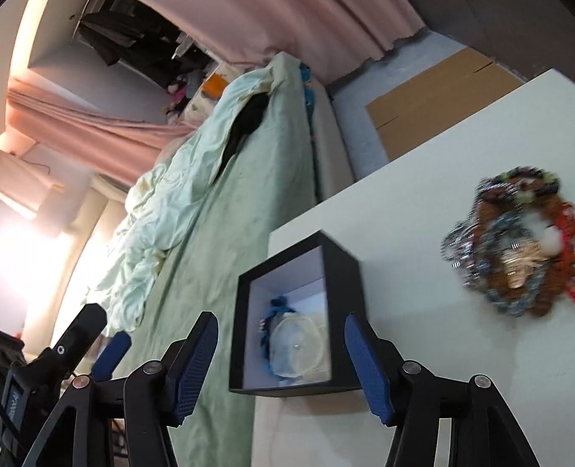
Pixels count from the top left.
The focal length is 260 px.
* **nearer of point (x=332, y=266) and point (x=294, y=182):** point (x=332, y=266)
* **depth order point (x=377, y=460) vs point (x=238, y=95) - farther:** point (x=238, y=95)
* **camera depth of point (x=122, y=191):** 81.3 inches
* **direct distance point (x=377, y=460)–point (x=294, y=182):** 17.4 inches
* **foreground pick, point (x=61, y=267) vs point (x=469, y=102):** point (x=469, y=102)
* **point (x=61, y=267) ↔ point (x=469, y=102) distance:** 105.3 inches
